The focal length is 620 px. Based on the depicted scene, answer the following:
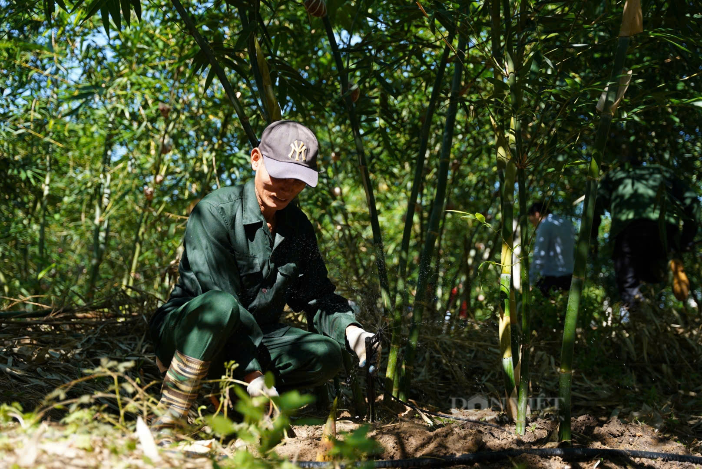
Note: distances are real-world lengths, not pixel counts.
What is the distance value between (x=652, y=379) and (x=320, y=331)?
1.83 metres

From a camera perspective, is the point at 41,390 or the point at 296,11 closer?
the point at 41,390

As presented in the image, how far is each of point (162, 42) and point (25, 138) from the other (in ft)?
4.67

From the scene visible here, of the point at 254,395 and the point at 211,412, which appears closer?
the point at 254,395

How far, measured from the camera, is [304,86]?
2.52m

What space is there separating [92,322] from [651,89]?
2513mm

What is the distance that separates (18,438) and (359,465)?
2.20 ft

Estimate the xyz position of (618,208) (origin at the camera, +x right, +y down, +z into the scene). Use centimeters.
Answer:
(162, -16, 376)

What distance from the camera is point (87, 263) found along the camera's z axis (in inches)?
295

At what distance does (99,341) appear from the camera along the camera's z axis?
9.14ft

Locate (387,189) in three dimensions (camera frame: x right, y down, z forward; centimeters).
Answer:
(31, -39, 538)

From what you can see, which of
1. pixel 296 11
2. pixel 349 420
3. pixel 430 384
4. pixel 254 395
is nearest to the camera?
pixel 254 395

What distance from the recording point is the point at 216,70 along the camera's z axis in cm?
215

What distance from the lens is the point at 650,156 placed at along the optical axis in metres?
3.98

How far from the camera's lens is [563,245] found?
421cm

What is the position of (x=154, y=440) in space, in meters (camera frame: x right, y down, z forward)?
(-0.39, 0.41, 1.23)

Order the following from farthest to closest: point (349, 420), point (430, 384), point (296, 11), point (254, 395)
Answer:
point (296, 11), point (430, 384), point (349, 420), point (254, 395)

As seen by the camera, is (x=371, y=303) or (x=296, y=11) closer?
(x=371, y=303)

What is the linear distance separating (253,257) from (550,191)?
2.90m

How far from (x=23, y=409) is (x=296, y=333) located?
0.91m

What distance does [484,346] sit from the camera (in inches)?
122

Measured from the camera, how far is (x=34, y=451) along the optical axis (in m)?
1.00

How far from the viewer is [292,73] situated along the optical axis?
2.46 m
